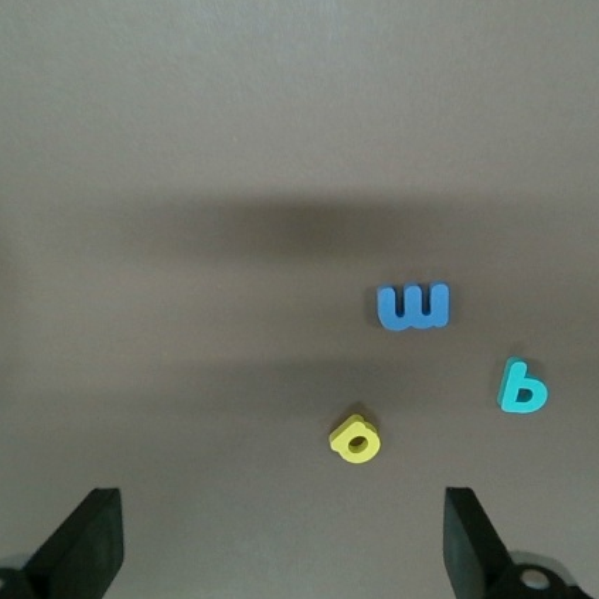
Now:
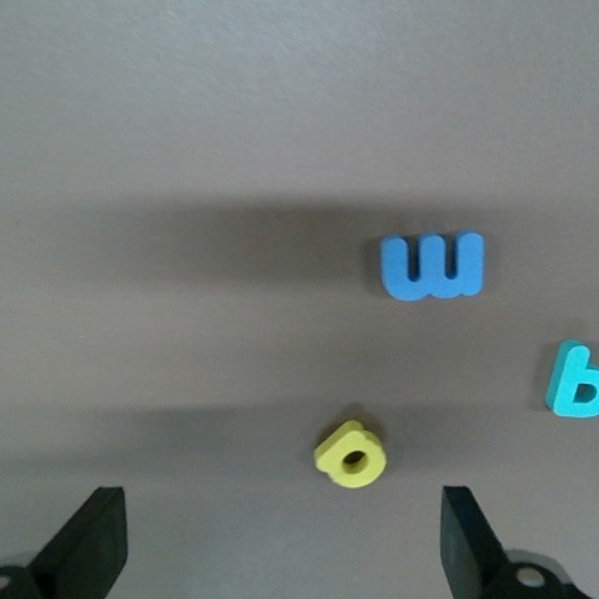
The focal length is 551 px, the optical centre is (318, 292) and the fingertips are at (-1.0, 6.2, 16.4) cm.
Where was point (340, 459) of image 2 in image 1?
[347, 442]
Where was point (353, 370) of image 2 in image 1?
[356, 378]
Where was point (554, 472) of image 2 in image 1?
[503, 453]
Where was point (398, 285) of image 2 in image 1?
[389, 320]
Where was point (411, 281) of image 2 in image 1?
[398, 317]
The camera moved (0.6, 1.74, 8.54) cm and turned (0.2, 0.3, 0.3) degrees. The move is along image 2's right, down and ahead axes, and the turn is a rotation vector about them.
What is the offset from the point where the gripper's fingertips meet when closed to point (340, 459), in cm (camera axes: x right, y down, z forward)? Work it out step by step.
In image 1: (347, 442)
Lens distortion: small
Corrected for the turn = (347, 442) rotated by (-0.2, -0.3, -0.3) degrees = (345, 444)
Parallax in y = 444 - 459 = -15 px
Pixels from centre = 444 - 292 = 152 px
Depth = (focal length * move down - pixels from centre * move ahead) / parallax = (551 * 1.74 - 152 * 8.54) / (-15) = (958.74 - 1298.08) / (-15) = -339.34 / (-15) = 22.6 cm
Right of the camera = (x - centre x) * depth / focal length = (340 - 318) * 22.6 / 551 = 0.9 cm
Down from the camera = (y - centre y) * depth / focal length = (459 - 292) * 22.6 / 551 = 6.8 cm
From the fingertips = (right, down, depth) - fingertips = (0.9, 6.8, 22.6) - (-1.0, 6.2, 16.4) = (1.9, 0.6, 6.2) cm
Between the fingers? no
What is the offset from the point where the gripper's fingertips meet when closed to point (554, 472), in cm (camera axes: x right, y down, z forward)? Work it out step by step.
In image 1: (503, 453)
Lens distortion: small
Corrected for the turn = (503, 453) rotated by (-0.2, -0.3, -0.3) degrees = (501, 454)
Parallax in x = 501 - 554 = -53 px
Pixels from centre = 501 - 318 = 183 px
Depth = (focal length * move right - pixels from centre * move ahead) / parallax = (551 * 0.6 - 183 * 8.54) / (-53) = (330.6 - 1562.82) / (-53) = -1232.22 / (-53) = 23.2 cm
Right of the camera = (x - centre x) * depth / focal length = (554 - 318) * 23.2 / 551 = 9.9 cm
Down from the camera = (y - centre y) * depth / focal length = (472 - 292) * 23.2 / 551 = 7.6 cm
From the fingertips = (right, down, depth) - fingertips = (9.9, 7.6, 23.2) - (-1.0, 6.2, 16.4) = (10.9, 1.4, 6.8) cm
Between the fingers? no
